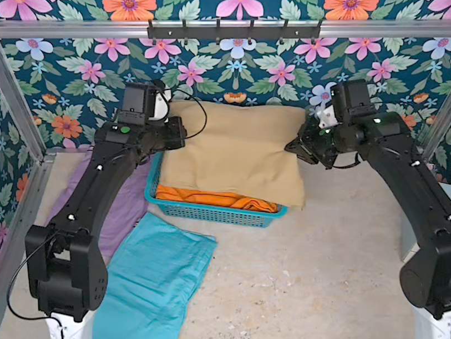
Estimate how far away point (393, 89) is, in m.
1.11
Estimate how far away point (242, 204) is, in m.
1.01
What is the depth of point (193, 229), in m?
1.05
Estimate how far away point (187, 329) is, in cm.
89.2
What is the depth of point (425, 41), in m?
0.99
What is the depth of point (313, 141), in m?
0.81
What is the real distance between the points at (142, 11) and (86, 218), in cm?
58.3
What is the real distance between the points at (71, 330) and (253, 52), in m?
0.76
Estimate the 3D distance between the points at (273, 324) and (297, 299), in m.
0.09
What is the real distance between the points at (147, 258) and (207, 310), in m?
0.19
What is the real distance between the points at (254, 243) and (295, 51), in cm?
49.4
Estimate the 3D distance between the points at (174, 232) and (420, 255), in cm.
60.3
